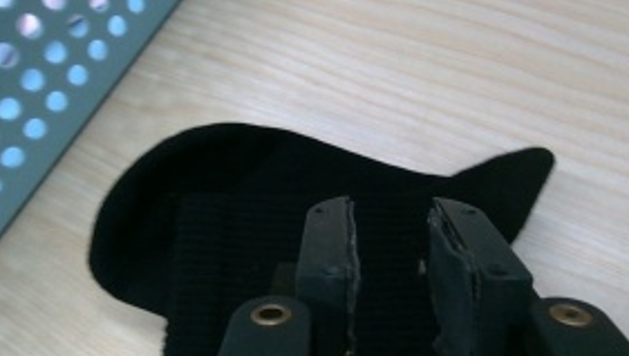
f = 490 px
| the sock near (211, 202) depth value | 7.4 inches. |
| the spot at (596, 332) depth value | 2.5 inches. |
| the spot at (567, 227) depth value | 7.2 inches. |
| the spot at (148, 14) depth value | 9.8 inches. |
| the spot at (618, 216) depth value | 7.1 inches. |
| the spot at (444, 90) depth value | 8.6 inches. |
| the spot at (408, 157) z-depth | 8.1 inches. |
